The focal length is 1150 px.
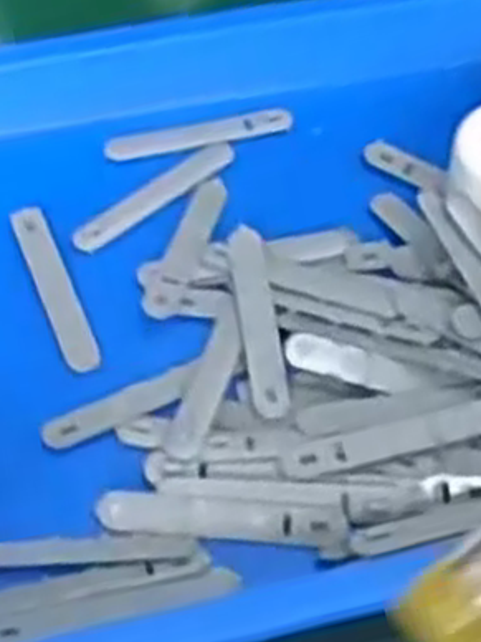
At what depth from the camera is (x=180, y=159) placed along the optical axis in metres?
0.569

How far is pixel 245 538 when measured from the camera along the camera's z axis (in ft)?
1.429

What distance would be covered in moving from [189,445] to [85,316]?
8.9cm

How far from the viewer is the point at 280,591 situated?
416 millimetres

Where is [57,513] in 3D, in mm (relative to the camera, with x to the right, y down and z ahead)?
(-72, 76, 445)

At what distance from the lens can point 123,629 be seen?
1.329 ft

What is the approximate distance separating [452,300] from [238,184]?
0.130 metres

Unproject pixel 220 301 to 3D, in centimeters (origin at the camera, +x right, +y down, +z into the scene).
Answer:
(-0.9, -0.8, 50.9)

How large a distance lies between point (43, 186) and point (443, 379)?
0.705 feet

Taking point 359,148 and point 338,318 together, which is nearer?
point 338,318

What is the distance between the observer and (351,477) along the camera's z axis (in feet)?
1.460

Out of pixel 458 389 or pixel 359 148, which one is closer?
pixel 458 389

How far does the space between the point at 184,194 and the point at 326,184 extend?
0.228 ft

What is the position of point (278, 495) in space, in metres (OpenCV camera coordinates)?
(0.015, 0.068, 0.442)

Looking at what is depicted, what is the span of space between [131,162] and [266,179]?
0.067 metres

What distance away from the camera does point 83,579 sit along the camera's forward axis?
42.2cm

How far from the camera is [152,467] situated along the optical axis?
45.4 cm

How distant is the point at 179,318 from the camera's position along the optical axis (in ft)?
1.657

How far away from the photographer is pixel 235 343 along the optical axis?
0.487 metres

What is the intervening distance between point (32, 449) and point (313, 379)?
119 millimetres
